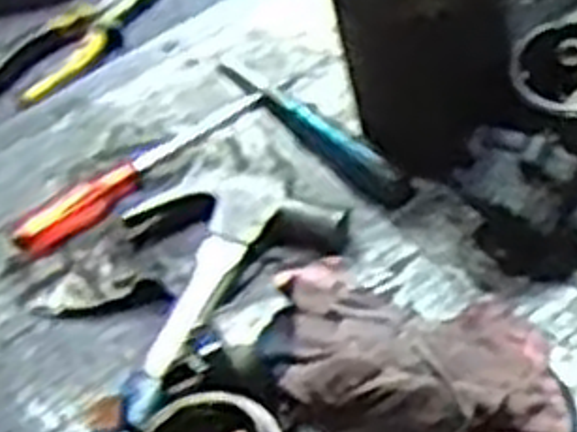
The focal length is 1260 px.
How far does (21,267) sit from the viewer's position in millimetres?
849

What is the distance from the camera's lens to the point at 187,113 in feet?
3.019

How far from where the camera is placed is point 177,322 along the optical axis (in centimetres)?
77.7

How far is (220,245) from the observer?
811 mm

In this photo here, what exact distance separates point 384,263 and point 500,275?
0.249 ft

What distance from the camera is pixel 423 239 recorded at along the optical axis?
809 millimetres

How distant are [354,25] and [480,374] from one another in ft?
0.778

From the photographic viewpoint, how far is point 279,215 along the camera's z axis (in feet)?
2.667

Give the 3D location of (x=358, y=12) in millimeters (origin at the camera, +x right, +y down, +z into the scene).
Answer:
(42, -121, 761)

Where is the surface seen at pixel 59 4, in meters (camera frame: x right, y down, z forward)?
(-0.178, -0.167, 1.063)

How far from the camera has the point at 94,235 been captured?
843 millimetres

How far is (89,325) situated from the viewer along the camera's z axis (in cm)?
81.6

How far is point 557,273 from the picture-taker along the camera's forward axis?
0.767 m

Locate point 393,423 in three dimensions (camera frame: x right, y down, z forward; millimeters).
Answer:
(56, 113, 678)

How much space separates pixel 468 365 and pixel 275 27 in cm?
38.7
